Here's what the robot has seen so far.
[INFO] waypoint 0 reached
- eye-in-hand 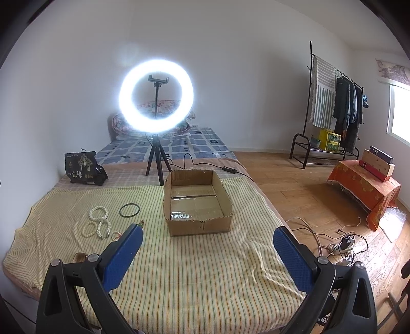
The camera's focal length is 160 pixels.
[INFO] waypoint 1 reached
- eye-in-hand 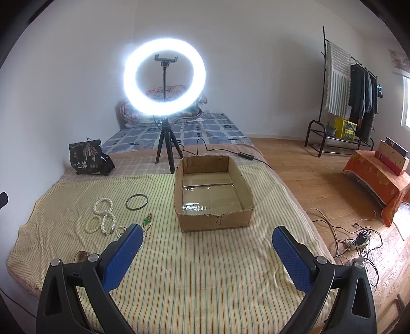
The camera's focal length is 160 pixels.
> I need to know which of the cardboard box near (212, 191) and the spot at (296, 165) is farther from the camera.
The spot at (296, 165).
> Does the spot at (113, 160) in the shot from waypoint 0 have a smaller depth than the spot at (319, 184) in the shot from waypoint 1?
Yes.
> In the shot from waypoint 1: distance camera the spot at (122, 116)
~45.2 inches.
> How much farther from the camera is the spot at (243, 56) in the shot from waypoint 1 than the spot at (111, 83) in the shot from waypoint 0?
10.9 inches.
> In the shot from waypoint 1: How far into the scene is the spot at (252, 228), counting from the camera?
~13.7 inches.
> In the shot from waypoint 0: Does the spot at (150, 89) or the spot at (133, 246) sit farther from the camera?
The spot at (150, 89).
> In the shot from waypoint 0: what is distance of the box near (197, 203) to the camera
~19.7 inches.
